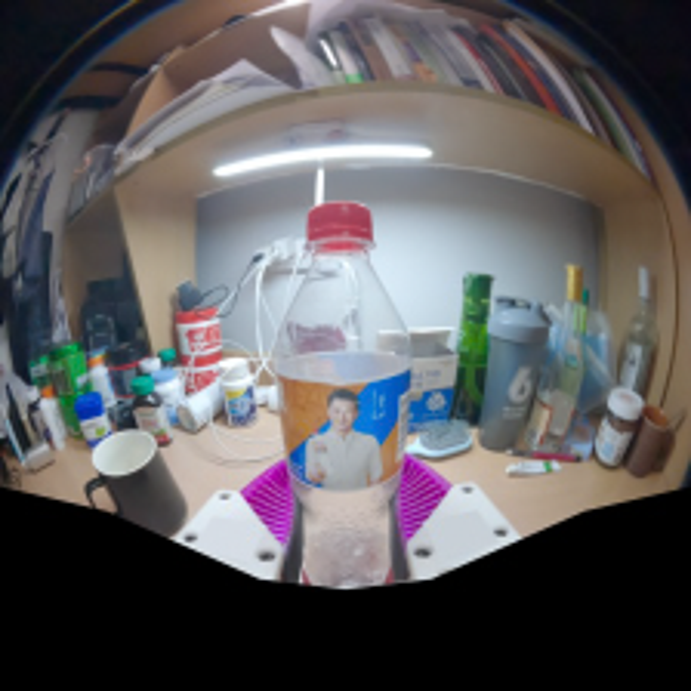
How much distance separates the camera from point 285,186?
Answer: Approx. 0.521 metres
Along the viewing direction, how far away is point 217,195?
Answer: Approx. 0.540 metres
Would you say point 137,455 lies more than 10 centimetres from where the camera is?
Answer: Yes
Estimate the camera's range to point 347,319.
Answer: Approx. 0.089 metres
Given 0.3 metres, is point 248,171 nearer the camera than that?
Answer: No
